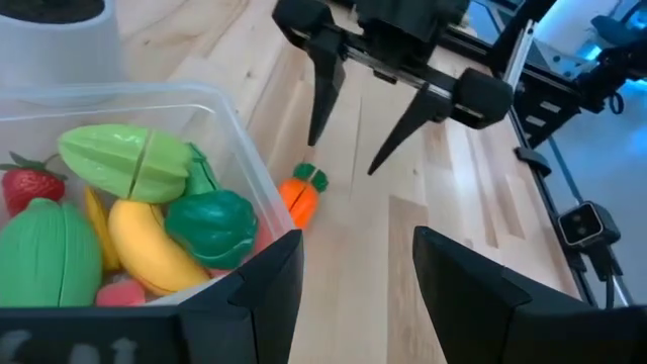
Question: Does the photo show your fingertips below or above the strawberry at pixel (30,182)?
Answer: below

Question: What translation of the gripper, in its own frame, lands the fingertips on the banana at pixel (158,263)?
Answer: 11.4 centimetres left, 5.8 centimetres down, 7.4 centimetres forward

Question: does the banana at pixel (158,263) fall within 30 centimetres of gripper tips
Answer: yes

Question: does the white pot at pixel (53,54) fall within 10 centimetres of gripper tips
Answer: no

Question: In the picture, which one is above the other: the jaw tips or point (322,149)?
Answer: point (322,149)

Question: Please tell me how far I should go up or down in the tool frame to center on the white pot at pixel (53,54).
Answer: 6.5 centimetres up

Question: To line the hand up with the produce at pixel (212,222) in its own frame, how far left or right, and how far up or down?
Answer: 7.8 centimetres left, 3.2 centimetres down

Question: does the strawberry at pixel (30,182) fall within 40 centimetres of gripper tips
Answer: yes

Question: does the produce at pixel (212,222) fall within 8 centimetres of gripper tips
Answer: no

